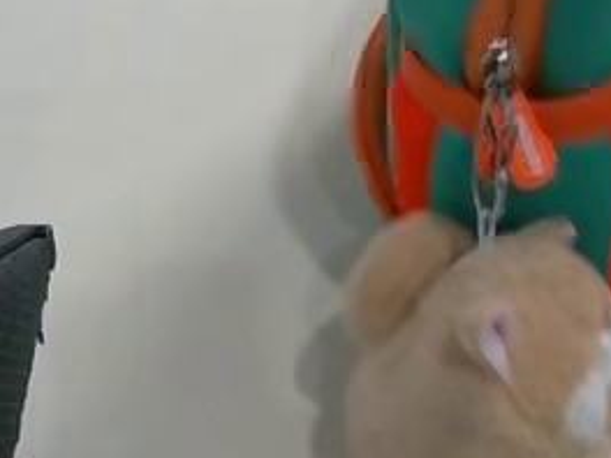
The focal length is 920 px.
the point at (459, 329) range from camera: 205 millimeters
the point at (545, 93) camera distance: 207 millimeters
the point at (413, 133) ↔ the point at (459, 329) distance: 59 millimeters
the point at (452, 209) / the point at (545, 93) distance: 45 millimeters
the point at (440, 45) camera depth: 212 millimeters
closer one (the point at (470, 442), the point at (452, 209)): the point at (470, 442)
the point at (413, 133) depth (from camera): 238 millimeters
